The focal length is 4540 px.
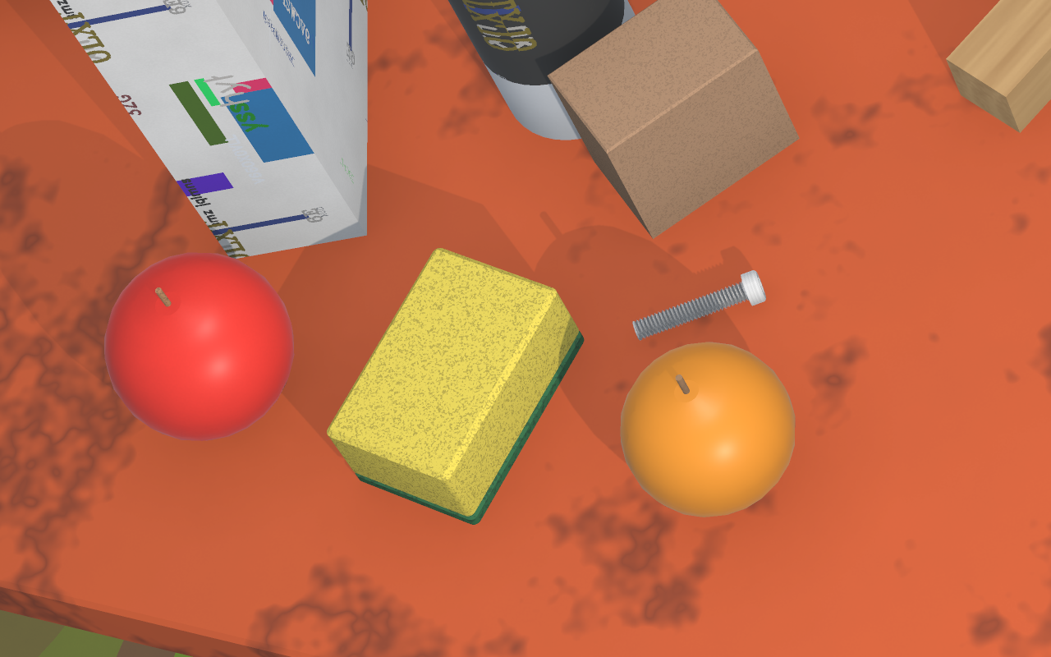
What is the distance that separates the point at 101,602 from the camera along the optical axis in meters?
1.71

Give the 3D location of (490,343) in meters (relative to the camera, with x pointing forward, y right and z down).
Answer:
(1.670, -0.013, 0.006)

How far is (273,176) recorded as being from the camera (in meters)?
1.72

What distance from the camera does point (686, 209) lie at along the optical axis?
1.72 meters

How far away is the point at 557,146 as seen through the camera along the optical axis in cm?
175.3

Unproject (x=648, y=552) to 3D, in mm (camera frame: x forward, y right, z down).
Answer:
(1652, 45, 81)

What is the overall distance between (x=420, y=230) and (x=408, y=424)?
0.379ft

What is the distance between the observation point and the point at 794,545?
1636 millimetres

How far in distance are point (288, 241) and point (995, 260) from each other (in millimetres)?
280

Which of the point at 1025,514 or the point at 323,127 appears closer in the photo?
the point at 1025,514

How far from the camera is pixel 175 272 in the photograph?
169.8 cm

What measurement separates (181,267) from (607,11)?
186 millimetres

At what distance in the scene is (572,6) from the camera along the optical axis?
1688 millimetres

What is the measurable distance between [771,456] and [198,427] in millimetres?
226

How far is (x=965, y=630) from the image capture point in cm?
159.8

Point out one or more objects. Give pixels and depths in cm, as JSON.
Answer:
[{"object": "bolt", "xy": [703, 305], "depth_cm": 168.6}, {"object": "sponge", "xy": [456, 385], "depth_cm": 166.6}]
